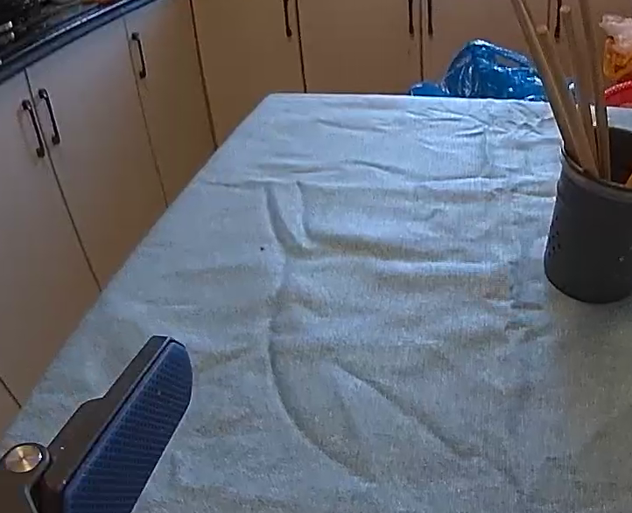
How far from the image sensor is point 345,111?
24.82 inches

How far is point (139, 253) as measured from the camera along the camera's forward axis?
0.44m

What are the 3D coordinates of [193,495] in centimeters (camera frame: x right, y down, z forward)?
(-7.0, 12.9, 26.6)

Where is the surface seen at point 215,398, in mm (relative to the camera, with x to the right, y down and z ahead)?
(-63, 87, 318)

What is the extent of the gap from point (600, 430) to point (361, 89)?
145.5 cm

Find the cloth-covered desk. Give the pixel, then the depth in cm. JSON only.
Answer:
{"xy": [389, 391], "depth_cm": 31.0}

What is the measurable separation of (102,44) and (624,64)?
1290 millimetres

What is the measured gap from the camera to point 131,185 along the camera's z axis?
139.9cm

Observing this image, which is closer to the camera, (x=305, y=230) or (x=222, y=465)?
(x=222, y=465)

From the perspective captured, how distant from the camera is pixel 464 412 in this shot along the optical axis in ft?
0.95

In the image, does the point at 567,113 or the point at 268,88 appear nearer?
the point at 567,113

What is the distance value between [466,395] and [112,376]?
8.86 inches

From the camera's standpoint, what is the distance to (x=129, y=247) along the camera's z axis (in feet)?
4.66

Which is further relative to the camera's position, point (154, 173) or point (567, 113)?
point (154, 173)

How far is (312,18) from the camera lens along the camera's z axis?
4.852ft

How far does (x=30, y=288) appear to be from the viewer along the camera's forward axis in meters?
1.05

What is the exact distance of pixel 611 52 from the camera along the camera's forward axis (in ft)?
3.67

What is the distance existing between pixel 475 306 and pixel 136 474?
0.30 metres

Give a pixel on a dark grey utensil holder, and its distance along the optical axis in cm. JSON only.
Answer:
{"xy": [608, 222], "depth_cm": 29.5}
